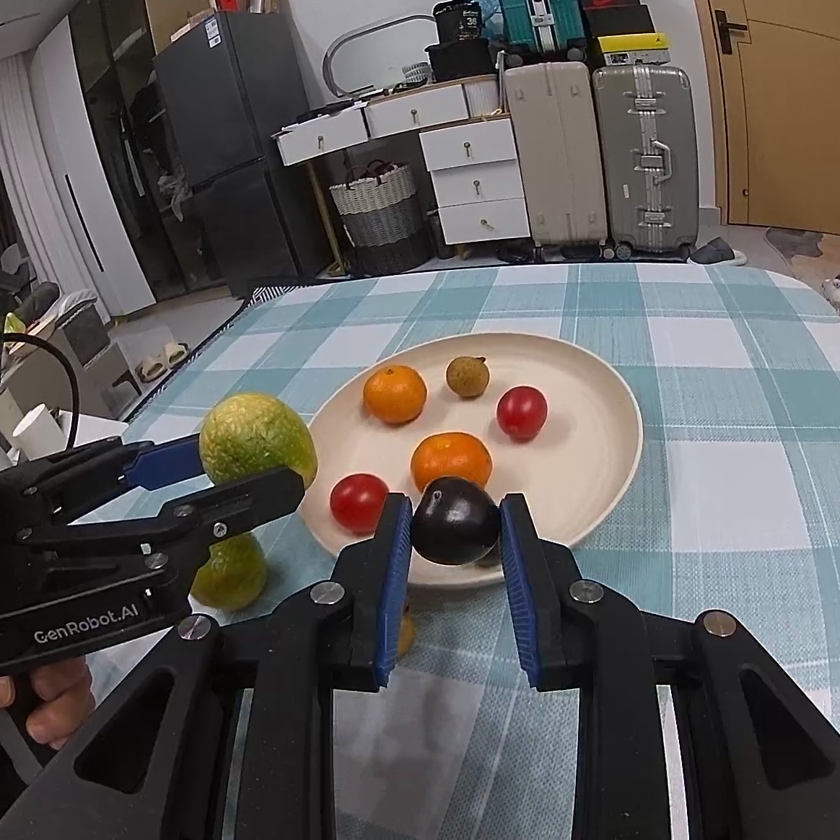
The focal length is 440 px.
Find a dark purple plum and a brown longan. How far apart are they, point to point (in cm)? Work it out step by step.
Dark purple plum: at (455, 522), depth ≈ 12.2 cm
Brown longan: at (467, 376), depth ≈ 29.6 cm
Difference in the image plane ≈ 5.1 cm
Depth difference = 29.6 − 12.2 = 17.4 cm
Straight-line distance = √(difference in the image plane² + depth difference²) = √(5.1² + 17.4²) = 18.1 cm
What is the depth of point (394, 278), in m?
0.54
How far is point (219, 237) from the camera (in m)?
1.96
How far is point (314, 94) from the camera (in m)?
1.77
